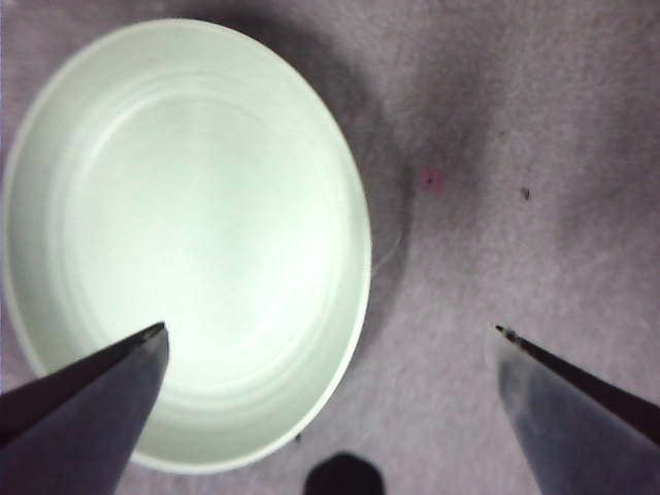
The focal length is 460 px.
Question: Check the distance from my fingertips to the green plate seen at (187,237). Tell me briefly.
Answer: The distance from the fingertips to the green plate seen at (187,237) is 13.2 cm.

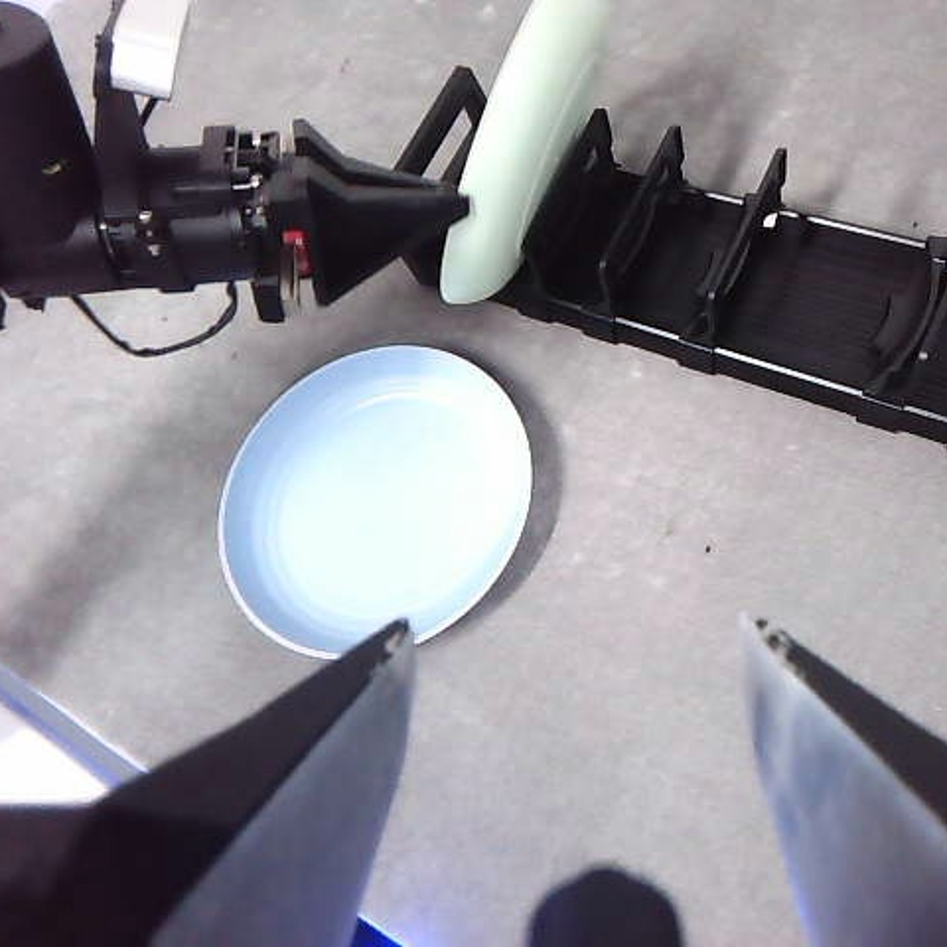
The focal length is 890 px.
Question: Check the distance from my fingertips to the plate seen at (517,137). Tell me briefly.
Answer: The distance from the fingertips to the plate seen at (517,137) is 34.4 cm.

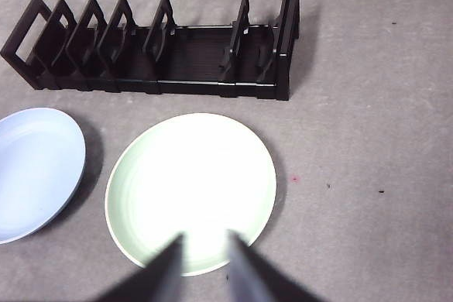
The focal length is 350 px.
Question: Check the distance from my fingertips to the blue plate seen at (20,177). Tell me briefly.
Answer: The distance from the fingertips to the blue plate seen at (20,177) is 43.5 cm.

